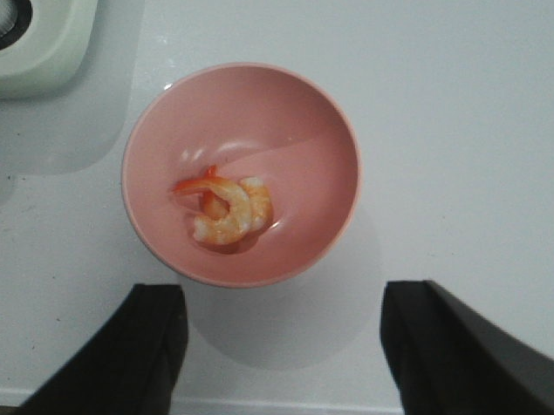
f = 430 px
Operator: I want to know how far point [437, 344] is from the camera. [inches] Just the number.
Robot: 3.5
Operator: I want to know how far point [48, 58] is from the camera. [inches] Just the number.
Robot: 10.4
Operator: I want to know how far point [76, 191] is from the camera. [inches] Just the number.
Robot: 11.9
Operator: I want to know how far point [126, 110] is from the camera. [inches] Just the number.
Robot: 12.6
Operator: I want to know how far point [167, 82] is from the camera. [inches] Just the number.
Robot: 12.9
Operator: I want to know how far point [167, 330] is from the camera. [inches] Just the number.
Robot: 3.6
